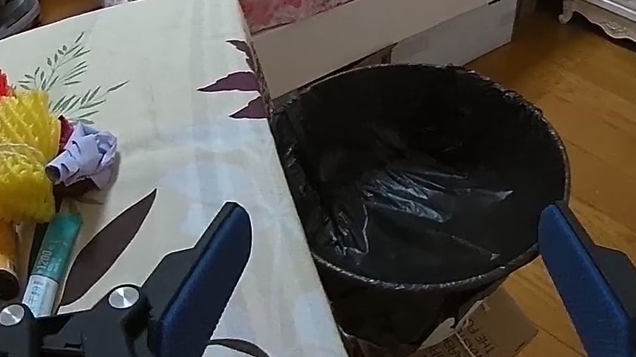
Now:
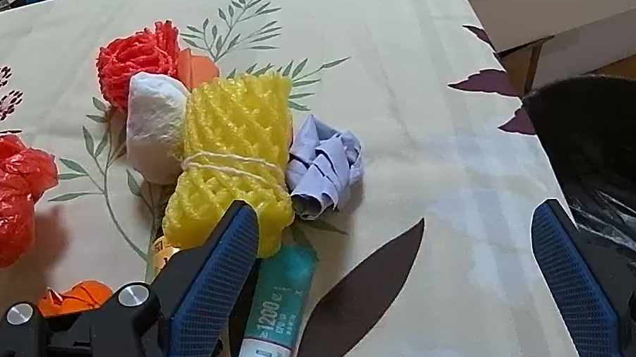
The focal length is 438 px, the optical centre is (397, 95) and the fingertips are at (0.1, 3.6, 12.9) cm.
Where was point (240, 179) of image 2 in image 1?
[13, 157]
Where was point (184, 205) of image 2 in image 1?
out of view
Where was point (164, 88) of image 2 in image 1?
out of view
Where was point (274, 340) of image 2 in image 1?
[46, 274]
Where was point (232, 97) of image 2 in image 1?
[10, 107]
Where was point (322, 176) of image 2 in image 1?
[69, 155]
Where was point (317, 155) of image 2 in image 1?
[71, 144]
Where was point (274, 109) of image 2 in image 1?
[35, 112]
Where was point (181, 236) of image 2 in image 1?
out of view
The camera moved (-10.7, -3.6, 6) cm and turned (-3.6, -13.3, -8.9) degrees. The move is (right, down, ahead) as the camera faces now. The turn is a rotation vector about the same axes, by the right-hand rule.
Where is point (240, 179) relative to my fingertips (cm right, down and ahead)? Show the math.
Same point in image 1: (13, 157)
Lens distortion: significant, but it mostly cancels in the depth
With the camera's turn undone = (13, 157) rotated by (3.6, 13.3, 8.9) degrees = (163, 78)
Shift in y = 78 - 179 = -101 px
Pixels from centre = 78 - 95 = -17 px
Depth = (focal length · move down - pixels from centre · move ahead) / shift = (438 · (-3.6) - (-17) · 6) / (-101) = (-1576.8 - (-102)) / (-101) = -1474.8 / (-101) = 14.6 cm
Right of the camera ≈ -5.6 cm
Down from the camera ≈ 3.0 cm
From the fingertips = (right, down, depth) - fingertips = (-5.6, 3.0, 14.6) - (0.1, 3.6, 12.9) = (-5.7, -0.6, 1.7) cm
If I closed now, would that point be between the fingertips? no
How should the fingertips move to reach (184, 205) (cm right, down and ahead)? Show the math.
Same point in image 1: out of view, so can't triangulate
Estimated depth ≈ 13.5 cm
Right of the camera ≈ -7.3 cm
Down from the camera ≈ 3.8 cm
From the fingertips = (right, down, depth) - fingertips = (-7.3, 3.8, 13.5) - (0.1, 3.6, 12.9) = (-7.4, 0.2, 0.6) cm
If I closed now, would that point be between the fingertips? no
